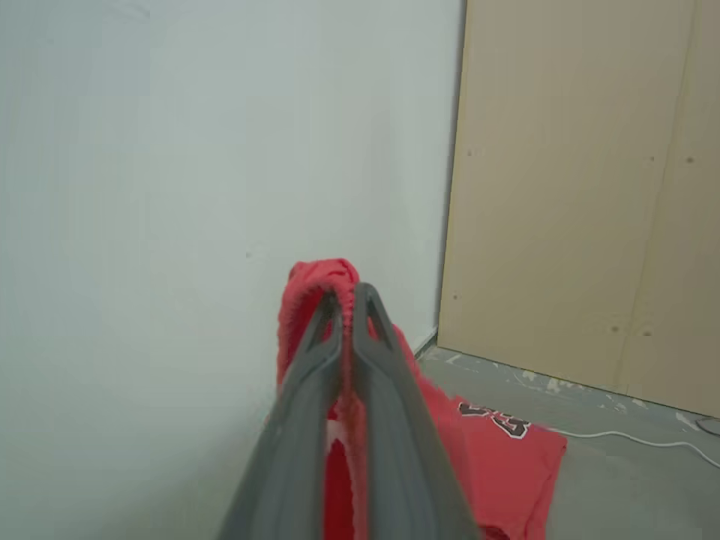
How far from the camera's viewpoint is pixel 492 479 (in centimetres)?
38.7

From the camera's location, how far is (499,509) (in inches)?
13.94

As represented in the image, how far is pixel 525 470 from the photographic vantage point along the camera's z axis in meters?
0.406

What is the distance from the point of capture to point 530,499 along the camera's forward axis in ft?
1.216

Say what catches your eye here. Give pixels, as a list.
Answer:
- red cloth [320,280]
- tan panel [634,194]
